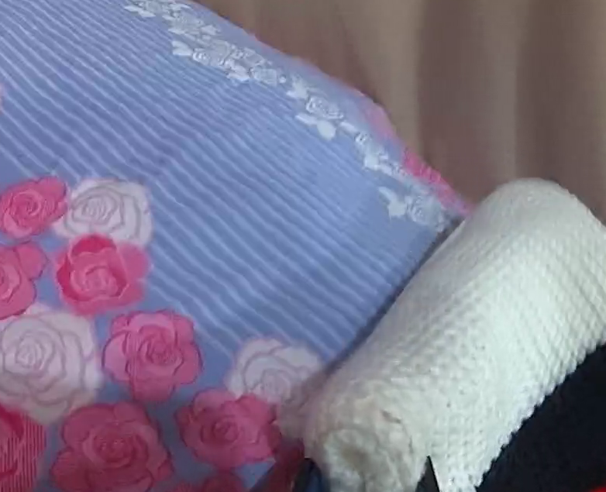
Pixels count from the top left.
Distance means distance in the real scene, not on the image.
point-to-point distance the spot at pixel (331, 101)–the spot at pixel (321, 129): 1.7 inches.
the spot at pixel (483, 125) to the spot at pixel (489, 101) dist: 0.8 inches.
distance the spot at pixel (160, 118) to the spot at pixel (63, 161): 1.9 inches.
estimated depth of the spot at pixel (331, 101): 10.9 inches.
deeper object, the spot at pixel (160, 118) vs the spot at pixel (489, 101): The spot at pixel (489, 101).
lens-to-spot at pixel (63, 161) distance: 6.6 inches.
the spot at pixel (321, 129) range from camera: 9.5 inches.
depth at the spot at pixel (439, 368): 5.0 inches.
